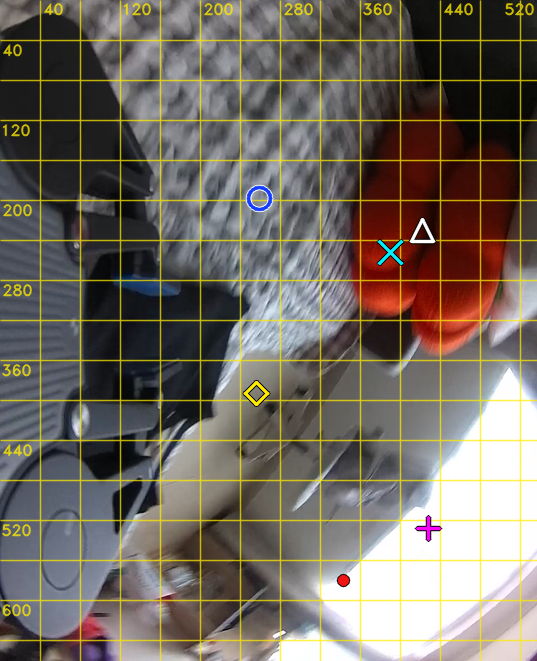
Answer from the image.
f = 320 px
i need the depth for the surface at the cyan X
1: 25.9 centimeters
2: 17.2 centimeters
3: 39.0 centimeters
3
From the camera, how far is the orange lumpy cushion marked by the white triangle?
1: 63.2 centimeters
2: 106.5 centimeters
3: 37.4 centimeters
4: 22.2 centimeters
3
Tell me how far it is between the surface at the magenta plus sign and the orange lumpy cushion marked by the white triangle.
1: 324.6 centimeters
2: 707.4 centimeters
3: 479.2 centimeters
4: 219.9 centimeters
4
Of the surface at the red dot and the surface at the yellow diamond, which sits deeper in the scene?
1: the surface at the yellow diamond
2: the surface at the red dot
2
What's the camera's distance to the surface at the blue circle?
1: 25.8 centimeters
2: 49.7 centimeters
1
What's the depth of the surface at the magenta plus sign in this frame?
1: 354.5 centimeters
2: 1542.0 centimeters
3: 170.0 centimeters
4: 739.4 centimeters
3
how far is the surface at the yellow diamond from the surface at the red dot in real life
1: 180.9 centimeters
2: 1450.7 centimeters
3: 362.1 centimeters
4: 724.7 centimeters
1
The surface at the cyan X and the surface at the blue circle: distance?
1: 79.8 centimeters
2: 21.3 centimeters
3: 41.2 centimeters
2
